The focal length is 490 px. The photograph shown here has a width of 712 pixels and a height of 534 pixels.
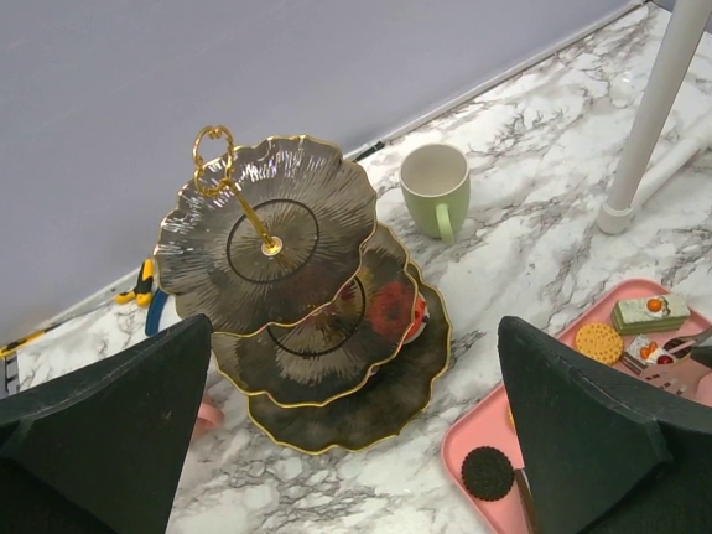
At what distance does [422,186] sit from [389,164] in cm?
13.1

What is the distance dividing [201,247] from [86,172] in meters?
0.305

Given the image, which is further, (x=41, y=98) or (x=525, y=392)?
(x=41, y=98)

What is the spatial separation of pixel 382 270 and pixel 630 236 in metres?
0.323

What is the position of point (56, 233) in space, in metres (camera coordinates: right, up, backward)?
(-0.381, 0.043, -0.628)

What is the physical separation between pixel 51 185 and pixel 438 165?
462 millimetres

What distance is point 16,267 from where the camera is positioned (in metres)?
0.637

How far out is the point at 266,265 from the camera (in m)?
0.373

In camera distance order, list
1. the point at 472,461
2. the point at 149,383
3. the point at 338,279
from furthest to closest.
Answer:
the point at 472,461 > the point at 338,279 > the point at 149,383

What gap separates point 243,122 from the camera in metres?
0.636

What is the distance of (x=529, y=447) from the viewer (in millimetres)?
119

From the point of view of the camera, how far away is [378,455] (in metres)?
0.506

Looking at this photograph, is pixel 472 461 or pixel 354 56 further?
pixel 354 56

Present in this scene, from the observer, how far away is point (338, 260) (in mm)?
343

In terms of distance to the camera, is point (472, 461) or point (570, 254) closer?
point (472, 461)

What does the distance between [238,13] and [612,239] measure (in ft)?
1.655

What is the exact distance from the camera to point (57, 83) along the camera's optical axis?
51.1 centimetres

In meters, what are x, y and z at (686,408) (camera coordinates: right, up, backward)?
(0.054, -0.023, -0.076)

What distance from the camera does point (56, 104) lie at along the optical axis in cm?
52.3

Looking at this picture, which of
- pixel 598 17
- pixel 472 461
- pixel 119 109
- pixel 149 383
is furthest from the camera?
pixel 598 17

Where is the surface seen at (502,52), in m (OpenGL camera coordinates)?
(0.227, 0.333, -0.740)

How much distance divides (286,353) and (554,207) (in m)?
0.386

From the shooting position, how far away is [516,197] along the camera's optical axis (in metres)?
0.630
